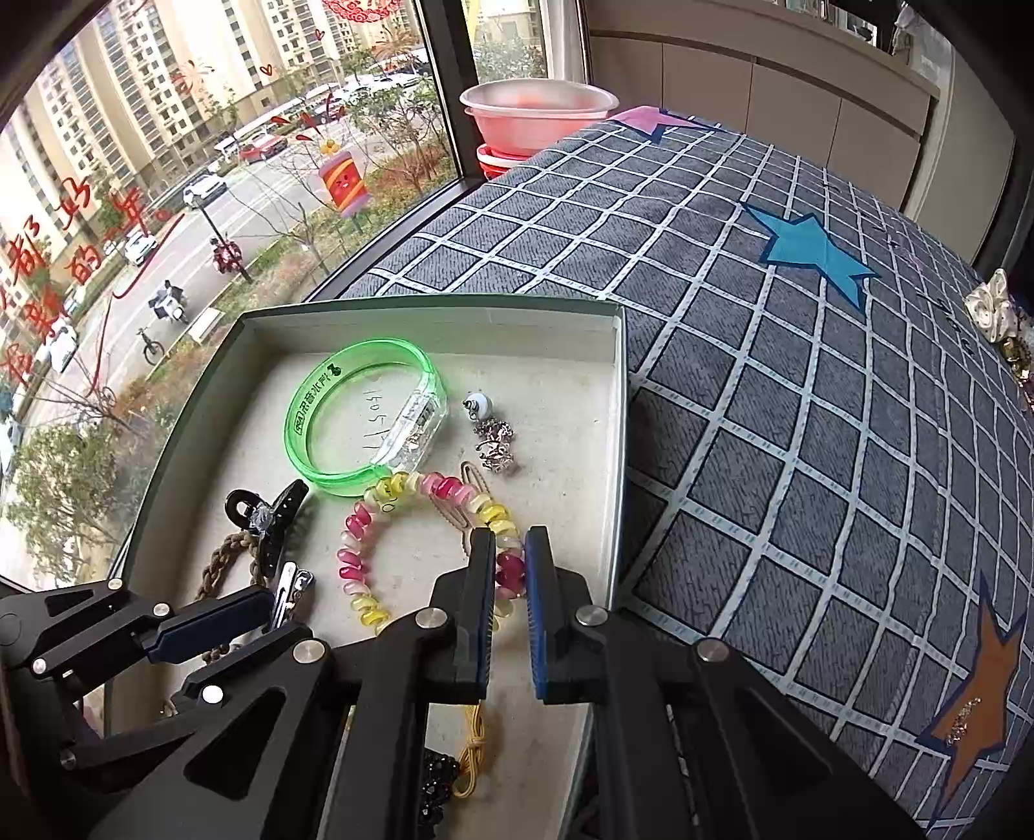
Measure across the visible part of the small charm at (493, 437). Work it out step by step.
True span ≈ 3.4 cm
Edges: (480, 392), (504, 472)
Span in pixels = sqrt((504 - 480)^2 + (472 - 392)^2) = 84 px
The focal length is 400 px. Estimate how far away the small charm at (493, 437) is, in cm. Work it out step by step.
Distance = focal length * true span / span in pixels = 400 * 3.4 / 84 = 16.2 cm
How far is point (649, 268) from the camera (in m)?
0.205
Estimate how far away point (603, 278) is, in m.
0.205
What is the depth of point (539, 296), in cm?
15.5
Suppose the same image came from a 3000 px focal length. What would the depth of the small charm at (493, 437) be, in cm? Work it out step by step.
Distance = focal length * true span / span in pixels = 3000 * 3.4 / 84 = 121.4 cm
